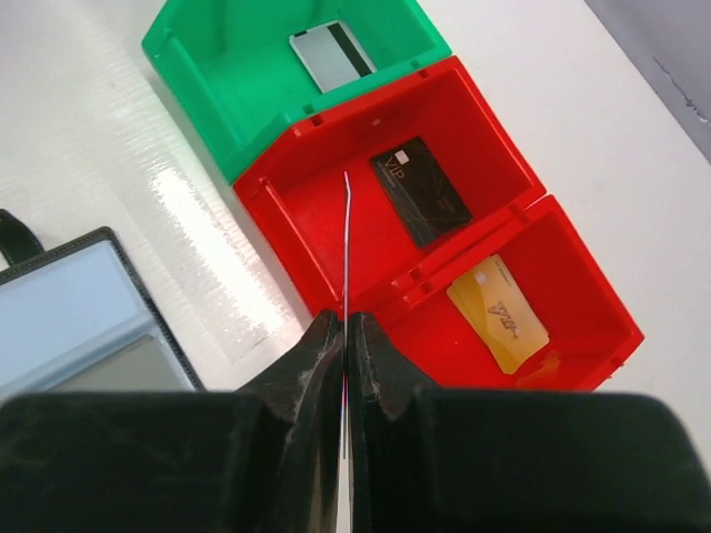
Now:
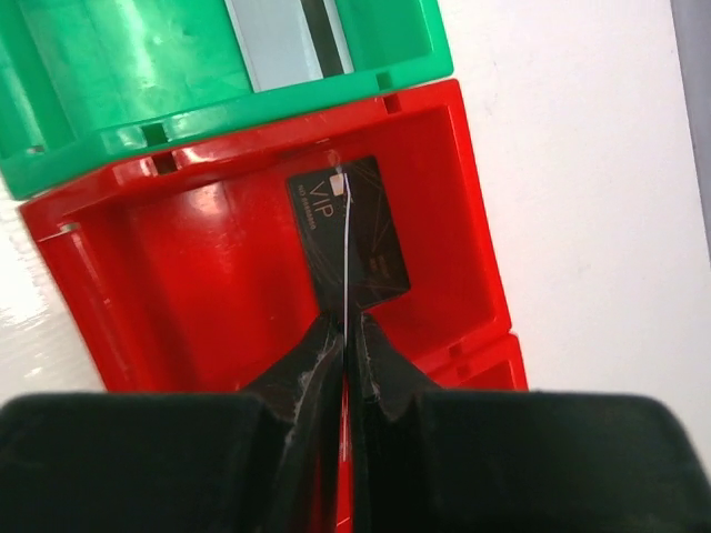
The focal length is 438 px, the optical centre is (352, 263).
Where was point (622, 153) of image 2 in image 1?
[596, 103]
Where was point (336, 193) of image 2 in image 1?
[401, 163]
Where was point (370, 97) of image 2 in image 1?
[410, 73]
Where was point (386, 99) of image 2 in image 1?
[419, 72]
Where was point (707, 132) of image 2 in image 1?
[658, 76]
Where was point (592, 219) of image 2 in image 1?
[592, 151]
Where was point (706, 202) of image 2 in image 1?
[683, 123]
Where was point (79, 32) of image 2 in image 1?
[235, 104]
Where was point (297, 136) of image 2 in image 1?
[378, 98]
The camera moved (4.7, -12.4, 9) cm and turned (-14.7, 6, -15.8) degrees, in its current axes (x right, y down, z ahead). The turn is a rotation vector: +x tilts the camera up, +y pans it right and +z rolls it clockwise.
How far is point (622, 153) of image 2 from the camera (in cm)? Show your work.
Same point in image 1: (596, 103)
Lens distortion: small
Without the rotation = (596, 103) rotated by (14.7, -6, 15.8) degrees = (614, 51)
Disparity in y = 51 - 153 = -102 px
Pixels from centre = 51 - 263 = -212 px
Depth = (focal length * move down - pixels from centre * move ahead) / disparity = (438 * (-12.4) - (-212) * 9) / (-102) = (-5431.2 - (-1908)) / (-102) = -3523.2 / (-102) = 34.5 cm
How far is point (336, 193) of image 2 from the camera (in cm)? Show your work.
Same point in image 1: (401, 163)
Lens distortion: small
Without the rotation = (401, 163) rotated by (14.7, -6, 15.8) degrees = (401, 51)
Disparity in y = 51 - 193 = -142 px
Pixels from centre = 51 - 263 = -212 px
Depth = (focal length * move down - pixels from centre * move ahead) / disparity = (438 * (-12.4) - (-212) * 9) / (-142) = (-5431.2 - (-1908)) / (-142) = -3523.2 / (-142) = 24.8 cm
